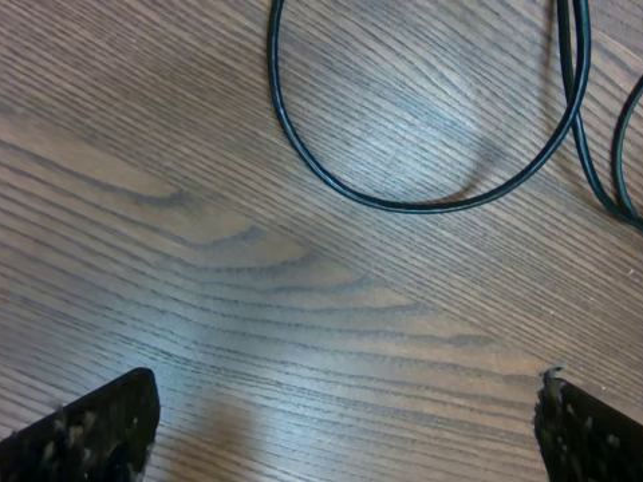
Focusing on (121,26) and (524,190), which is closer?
(121,26)

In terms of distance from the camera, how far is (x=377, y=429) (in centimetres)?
24.6

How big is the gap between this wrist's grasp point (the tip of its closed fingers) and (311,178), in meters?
0.136

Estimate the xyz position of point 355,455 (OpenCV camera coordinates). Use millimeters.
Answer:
(20, 124, 249)

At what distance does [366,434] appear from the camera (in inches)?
9.71

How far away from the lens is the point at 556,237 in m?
0.226

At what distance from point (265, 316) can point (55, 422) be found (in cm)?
15.9

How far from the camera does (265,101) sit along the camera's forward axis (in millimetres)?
205

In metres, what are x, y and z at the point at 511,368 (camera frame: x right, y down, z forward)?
(0.109, 0.074, 0.242)

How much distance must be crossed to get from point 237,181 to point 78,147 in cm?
7.3

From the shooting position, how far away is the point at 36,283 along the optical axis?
21.9 cm

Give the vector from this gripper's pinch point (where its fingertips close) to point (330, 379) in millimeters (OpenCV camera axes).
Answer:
(-1, 42, 143)

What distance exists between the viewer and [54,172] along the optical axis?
208mm

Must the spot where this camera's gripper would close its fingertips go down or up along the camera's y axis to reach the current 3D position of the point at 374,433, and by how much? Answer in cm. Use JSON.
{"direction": "down", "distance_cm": 7.6}

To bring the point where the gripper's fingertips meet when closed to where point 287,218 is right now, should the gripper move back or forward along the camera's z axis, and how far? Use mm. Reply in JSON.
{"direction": "forward", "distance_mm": 123}

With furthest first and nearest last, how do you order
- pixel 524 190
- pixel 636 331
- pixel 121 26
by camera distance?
pixel 636 331 → pixel 524 190 → pixel 121 26

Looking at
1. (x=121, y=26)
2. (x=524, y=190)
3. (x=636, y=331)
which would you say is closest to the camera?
(x=121, y=26)

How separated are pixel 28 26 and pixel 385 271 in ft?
0.638

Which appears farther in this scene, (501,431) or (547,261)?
(501,431)

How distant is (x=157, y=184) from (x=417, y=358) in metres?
0.162

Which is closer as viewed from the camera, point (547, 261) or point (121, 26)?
point (121, 26)

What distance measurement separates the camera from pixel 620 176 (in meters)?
0.218

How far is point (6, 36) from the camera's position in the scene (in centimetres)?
19.6

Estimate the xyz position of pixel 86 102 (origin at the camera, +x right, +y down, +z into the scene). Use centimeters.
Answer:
(-10.5, -6.2, 20.3)

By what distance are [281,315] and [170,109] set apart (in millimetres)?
113

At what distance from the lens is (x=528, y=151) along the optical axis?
21.6cm

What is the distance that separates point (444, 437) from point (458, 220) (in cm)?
12.9
